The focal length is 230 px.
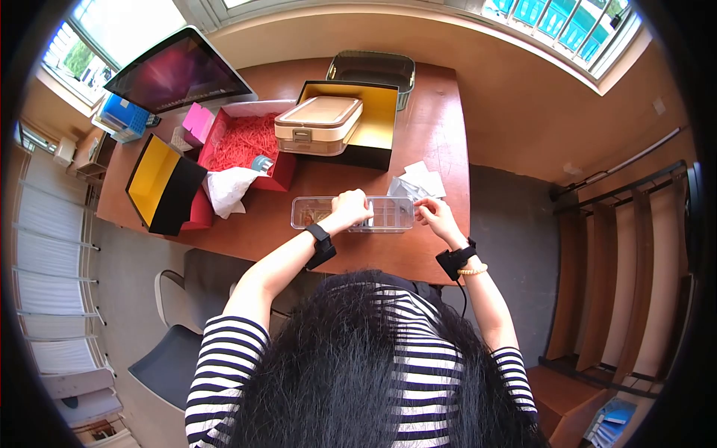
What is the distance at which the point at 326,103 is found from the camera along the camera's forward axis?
1.974ft

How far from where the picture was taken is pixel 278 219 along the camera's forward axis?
66.3cm

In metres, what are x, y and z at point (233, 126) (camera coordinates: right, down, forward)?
(-0.399, -0.318, 0.640)

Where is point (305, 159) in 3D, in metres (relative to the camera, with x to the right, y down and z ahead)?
(-0.137, -0.180, 0.627)

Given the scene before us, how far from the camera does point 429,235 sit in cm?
58.2

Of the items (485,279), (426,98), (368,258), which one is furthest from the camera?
(426,98)

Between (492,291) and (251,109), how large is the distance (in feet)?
2.583

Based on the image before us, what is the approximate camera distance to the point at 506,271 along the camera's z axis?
4.171 feet

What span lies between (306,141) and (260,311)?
1.084 feet

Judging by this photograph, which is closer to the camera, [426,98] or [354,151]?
[354,151]

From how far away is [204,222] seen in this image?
59.3 centimetres

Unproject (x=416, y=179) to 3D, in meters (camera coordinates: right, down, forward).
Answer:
(0.169, -0.115, 0.590)

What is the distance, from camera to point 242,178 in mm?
525

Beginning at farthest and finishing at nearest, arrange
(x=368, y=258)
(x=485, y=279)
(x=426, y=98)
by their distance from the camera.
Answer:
(x=426, y=98), (x=368, y=258), (x=485, y=279)

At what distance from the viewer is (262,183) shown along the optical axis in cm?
55.4

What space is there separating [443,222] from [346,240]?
0.256 metres

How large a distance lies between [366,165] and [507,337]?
534 millimetres

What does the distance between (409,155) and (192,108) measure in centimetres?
65.4

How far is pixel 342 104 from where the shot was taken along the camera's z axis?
60.5 cm

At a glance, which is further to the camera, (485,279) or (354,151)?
(354,151)

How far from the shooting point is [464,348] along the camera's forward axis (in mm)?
211

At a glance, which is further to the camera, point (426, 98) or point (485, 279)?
point (426, 98)

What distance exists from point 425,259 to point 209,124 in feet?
2.458
